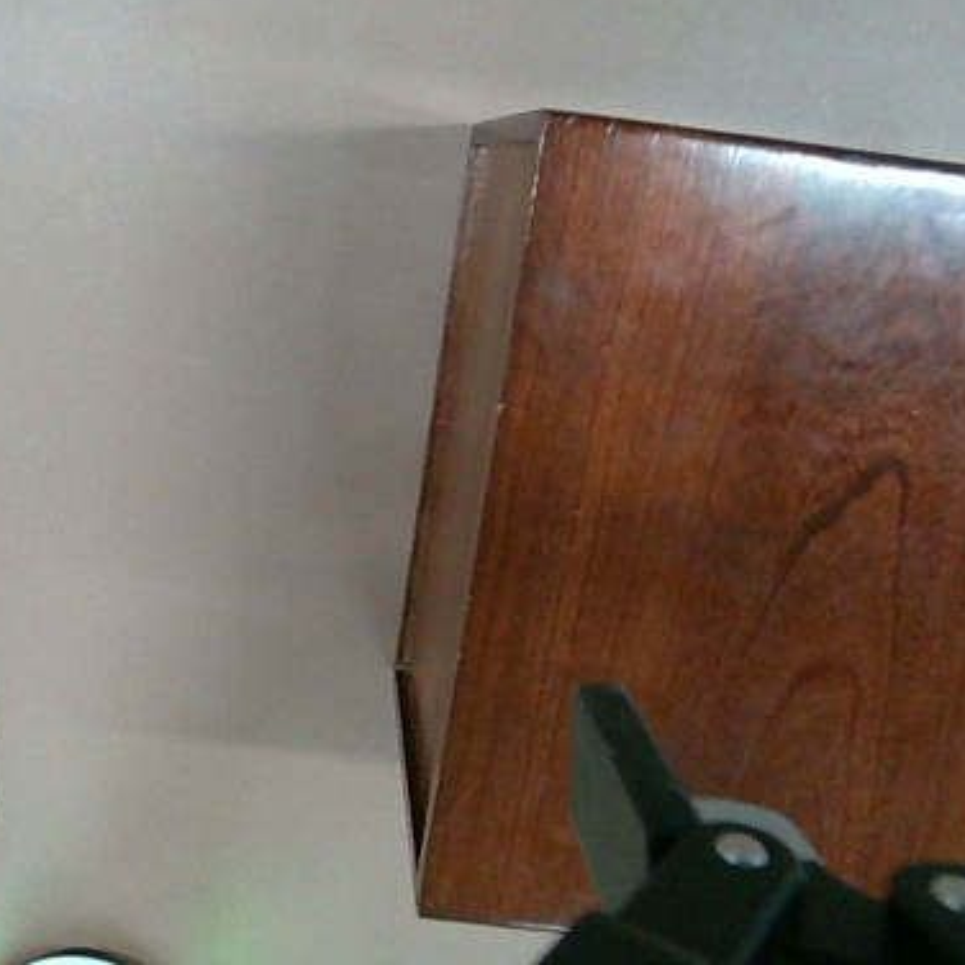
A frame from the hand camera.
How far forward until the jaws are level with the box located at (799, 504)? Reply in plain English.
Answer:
Moving straight along its axis, the tool tip reaches the level of the box located at (799, 504) after 23.0 centimetres.
